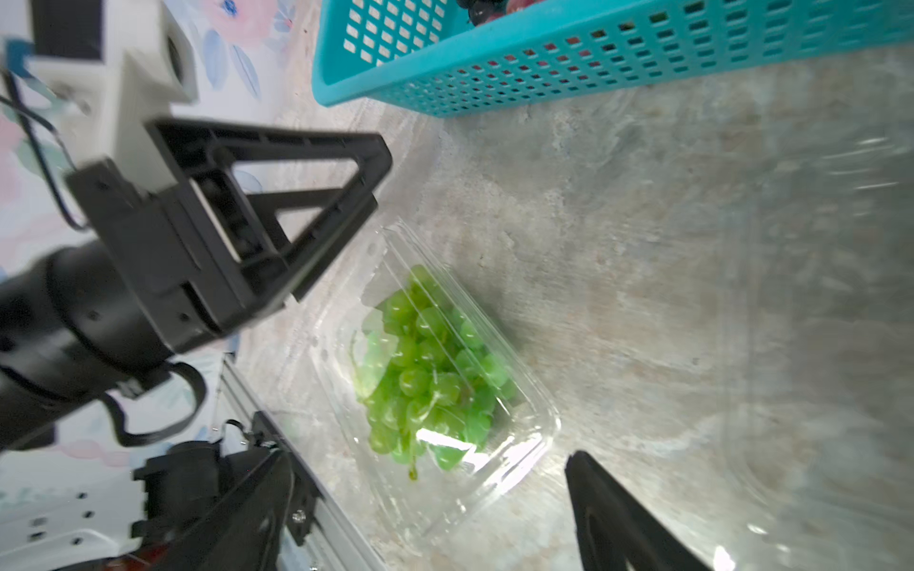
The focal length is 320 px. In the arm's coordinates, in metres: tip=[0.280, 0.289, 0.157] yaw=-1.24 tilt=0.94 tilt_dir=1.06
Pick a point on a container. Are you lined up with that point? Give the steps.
Container: pixel (426, 496)
Where the gripper would land if lowered straight down: (596, 406)
Gap right in the picture: about -0.147 m
Gap up in the picture: about -0.086 m
Picture right, in the arm's axes = (cos(yaw), sin(yaw)) = (cos(-1.24), sin(-1.24)) = (0.325, -0.946)
Picture up, in the arm's axes = (-sin(yaw), cos(yaw)) = (0.946, 0.325)
Move = gap right * picture right + gap up * picture up = -0.147 * (0.325, -0.946) + (-0.086) * (0.946, 0.325) = (-0.129, 0.111) m
Target = tip + move = (0.280, 0.289) + (-0.129, 0.111) = (0.151, 0.400) m
Distance to move = sqrt((-0.129)^2 + 0.111^2) = 0.170 m
Lined up (within 0.02 m)? 0.170 >= 0.02, so no
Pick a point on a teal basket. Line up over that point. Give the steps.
Teal basket: pixel (512, 68)
Where the gripper would land if lowered straight down: (596, 406)
Gap right in the picture: about -0.009 m
Gap up in the picture: about 0.185 m
Picture right, in the arm's axes = (cos(yaw), sin(yaw)) = (cos(-1.24), sin(-1.24)) = (0.325, -0.946)
Picture up, in the arm's axes = (-sin(yaw), cos(yaw)) = (0.946, 0.325)
Move = gap right * picture right + gap up * picture up = -0.009 * (0.325, -0.946) + 0.185 * (0.946, 0.325) = (0.172, 0.069) m
Target = tip + move = (0.280, 0.289) + (0.172, 0.069) = (0.452, 0.358) m
Distance to move = sqrt(0.172^2 + 0.069^2) = 0.185 m
Already lined up (within 0.02 m)? 0.185 >= 0.02, so no
